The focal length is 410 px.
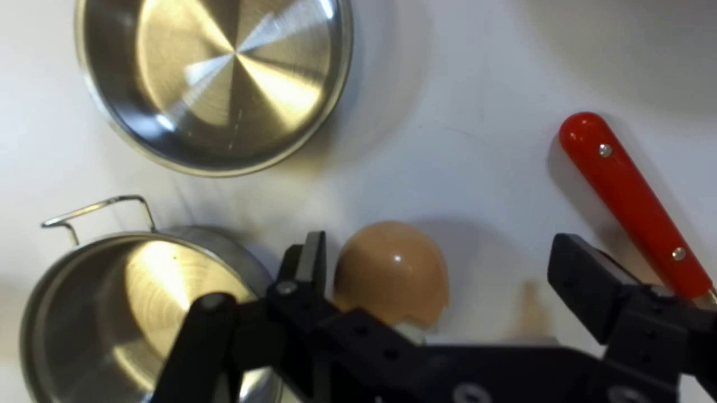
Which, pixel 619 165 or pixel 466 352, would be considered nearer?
pixel 466 352

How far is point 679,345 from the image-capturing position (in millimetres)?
90

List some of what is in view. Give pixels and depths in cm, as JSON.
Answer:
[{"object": "silver pan", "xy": [224, 84], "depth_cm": 17.0}, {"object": "red-handled utensil", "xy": [633, 196], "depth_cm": 15.7}]

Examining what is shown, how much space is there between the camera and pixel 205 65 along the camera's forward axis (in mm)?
169

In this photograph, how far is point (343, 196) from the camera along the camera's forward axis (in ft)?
0.587

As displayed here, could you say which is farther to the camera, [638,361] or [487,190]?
[487,190]

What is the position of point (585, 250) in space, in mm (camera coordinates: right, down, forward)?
(77, 16, 140)

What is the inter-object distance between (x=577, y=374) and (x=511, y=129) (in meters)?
0.105

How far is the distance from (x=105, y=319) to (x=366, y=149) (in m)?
0.142

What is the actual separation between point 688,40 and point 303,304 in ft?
0.562

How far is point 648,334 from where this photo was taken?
0.093m

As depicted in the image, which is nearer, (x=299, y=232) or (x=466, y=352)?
(x=466, y=352)

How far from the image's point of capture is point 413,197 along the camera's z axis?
17.6 cm

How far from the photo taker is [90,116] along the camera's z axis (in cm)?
18.5

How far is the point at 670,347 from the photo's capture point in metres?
0.089

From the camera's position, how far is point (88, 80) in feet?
0.493

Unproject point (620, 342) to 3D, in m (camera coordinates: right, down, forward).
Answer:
(0.057, 0.031, 0.090)

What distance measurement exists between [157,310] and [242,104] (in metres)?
0.104
